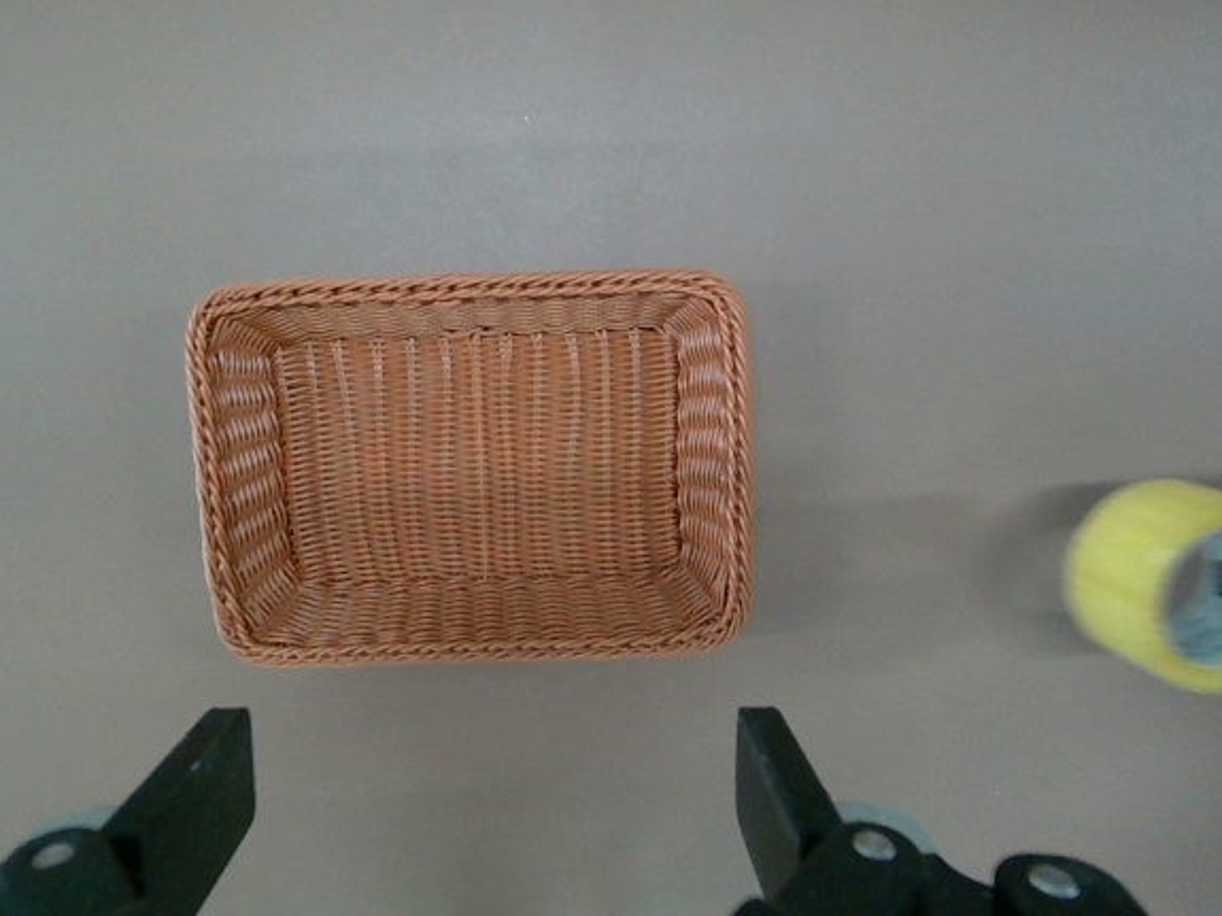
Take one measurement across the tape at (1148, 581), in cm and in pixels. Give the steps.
Actual size ≈ 11.7 cm
Edges: (1142, 481), (1142, 668)
Size in pixels = 668 - 481 = 187 px
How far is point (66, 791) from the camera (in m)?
0.584
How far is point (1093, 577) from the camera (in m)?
0.504
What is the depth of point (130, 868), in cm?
11.0
